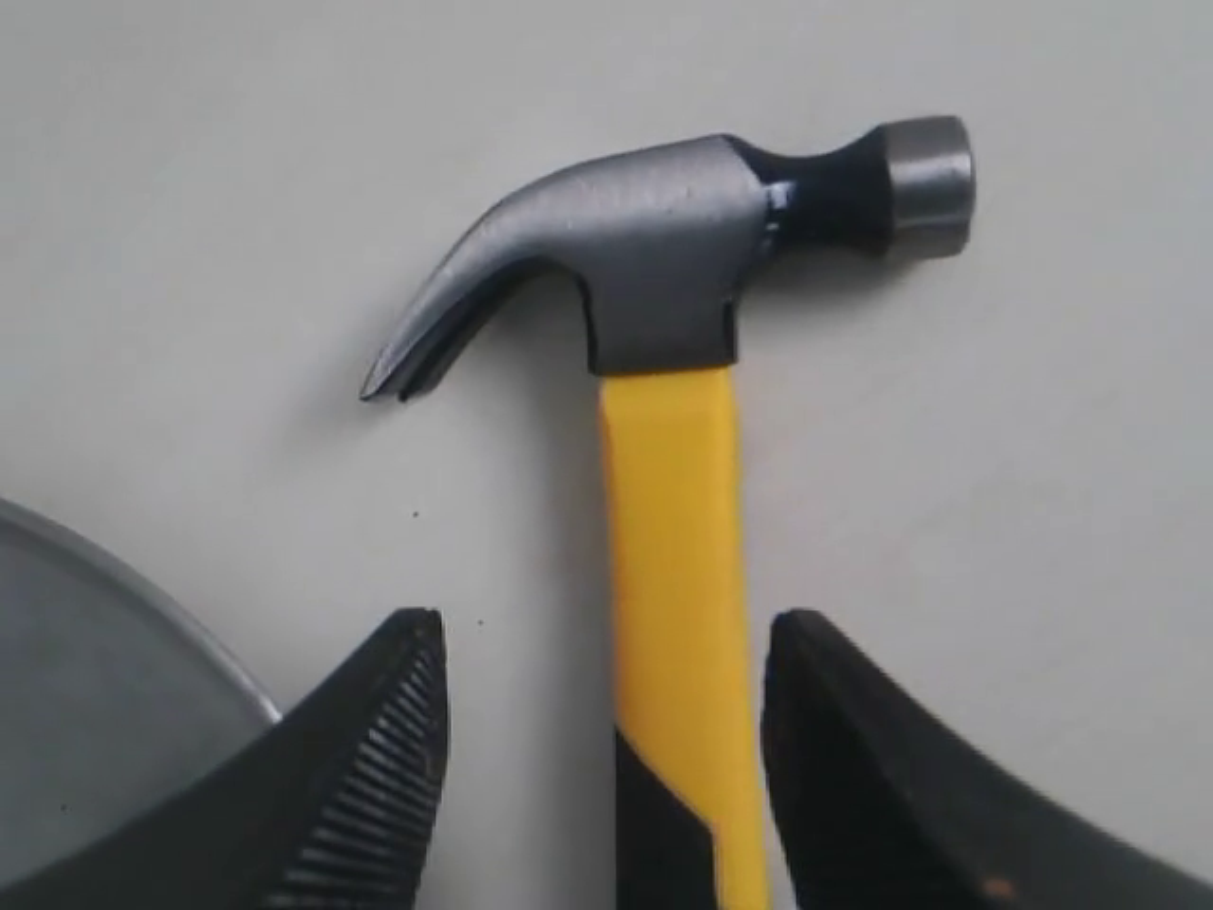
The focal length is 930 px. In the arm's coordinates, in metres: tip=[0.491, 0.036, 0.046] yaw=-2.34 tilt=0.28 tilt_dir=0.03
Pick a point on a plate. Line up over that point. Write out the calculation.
Plate: at (124, 702)
Where the gripper would land: (651, 555)
Offset right in the picture: about -0.121 m
Offset up in the picture: about -0.049 m
Picture right, in the arm's axes = (cos(yaw), sin(yaw)) = (cos(-2.34), sin(-2.34)) = (-0.696, -0.718)
Picture up, in the arm's axes = (-sin(yaw), cos(yaw)) = (0.718, -0.696)
Move = offset right * picture right + offset up * picture up = -0.121 * (-0.696, -0.718) + (-0.049) * (0.718, -0.696) = (0.049, 0.121) m
Goal = tip + move = (0.491, 0.036) + (0.049, 0.121) = (0.540, 0.157) m
Distance to move = sqrt(0.049^2 + 0.121^2) = 0.131 m
Lined up before moving (within 0.02 m)? 0.131 >= 0.02, so no
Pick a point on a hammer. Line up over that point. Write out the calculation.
Hammer: at (664, 228)
Where the gripper would land: (651, 555)
Offset right in the picture: about 0.000 m
Offset up in the picture: about 0.058 m
Picture right, in the arm's axes = (cos(yaw), sin(yaw)) = (cos(-2.34), sin(-2.34)) = (-0.696, -0.718)
Picture up, in the arm's axes = (-sin(yaw), cos(yaw)) = (0.718, -0.696)
Move = offset right * picture right + offset up * picture up = 0.000 * (-0.696, -0.718) + 0.058 * (0.718, -0.696) = (0.042, -0.040) m
Goal = tip + move = (0.491, 0.036) + (0.042, -0.040) = (0.533, -0.004) m
Distance to move = sqrt(0.042^2 + (-0.040)^2) = 0.058 m
Lined up before moving (within 0.02 m)? 0.058 >= 0.02, so no
